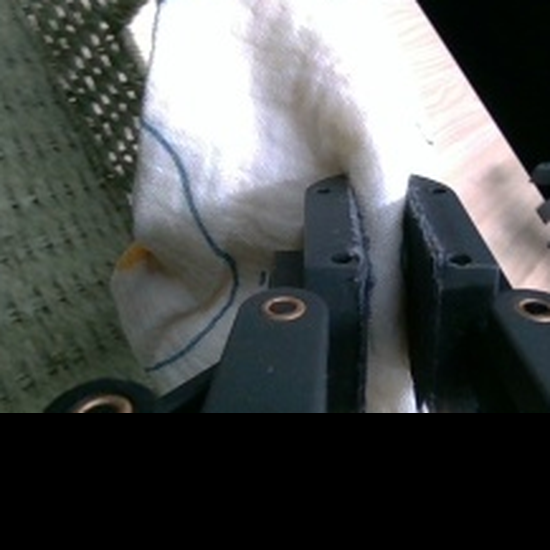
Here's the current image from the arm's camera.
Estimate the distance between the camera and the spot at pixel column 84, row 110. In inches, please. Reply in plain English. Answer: Close to 11.3 in.
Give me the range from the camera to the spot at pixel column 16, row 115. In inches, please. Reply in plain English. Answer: 10.9 in, roughly.
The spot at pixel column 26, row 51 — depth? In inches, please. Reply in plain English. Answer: Roughly 11.6 in from the viewpoint.
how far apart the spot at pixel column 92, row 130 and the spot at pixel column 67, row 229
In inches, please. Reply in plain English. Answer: Close to 2.1 in.
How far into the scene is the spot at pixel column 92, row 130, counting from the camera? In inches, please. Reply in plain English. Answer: I'd say 11.3 in.
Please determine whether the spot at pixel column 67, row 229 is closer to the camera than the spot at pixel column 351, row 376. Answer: no
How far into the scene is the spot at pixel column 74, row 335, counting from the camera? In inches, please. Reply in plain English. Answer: Approximately 9.8 in.
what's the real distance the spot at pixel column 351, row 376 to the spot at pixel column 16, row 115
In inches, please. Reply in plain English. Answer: ~9.8 in
